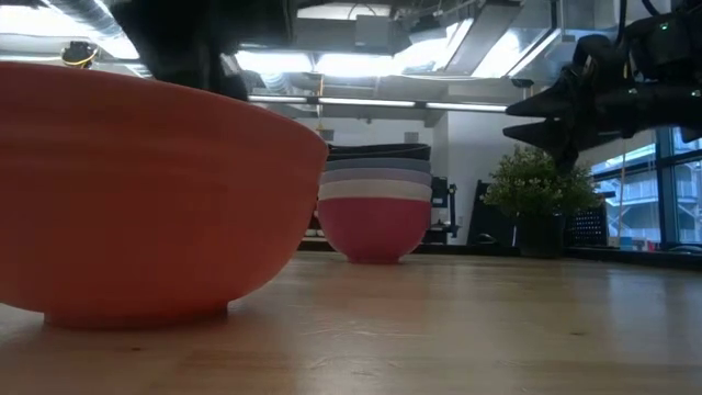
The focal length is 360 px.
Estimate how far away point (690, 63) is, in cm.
41.7
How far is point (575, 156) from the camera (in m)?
0.480
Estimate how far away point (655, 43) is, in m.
0.420
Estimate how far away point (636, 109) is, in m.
0.409
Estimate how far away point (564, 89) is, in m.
0.427
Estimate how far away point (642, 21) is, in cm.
43.1
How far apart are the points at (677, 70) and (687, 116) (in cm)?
6.0
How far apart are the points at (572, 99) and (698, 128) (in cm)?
14.8
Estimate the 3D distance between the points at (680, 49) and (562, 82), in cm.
12.9
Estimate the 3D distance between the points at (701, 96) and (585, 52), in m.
0.146
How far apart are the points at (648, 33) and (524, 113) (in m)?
0.168
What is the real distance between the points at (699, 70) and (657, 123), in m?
0.071
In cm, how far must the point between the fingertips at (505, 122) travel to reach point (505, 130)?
1.7
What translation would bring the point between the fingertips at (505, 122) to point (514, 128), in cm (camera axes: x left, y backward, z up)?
-1.8, -1.1, -0.6
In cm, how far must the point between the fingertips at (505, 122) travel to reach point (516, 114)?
2.4
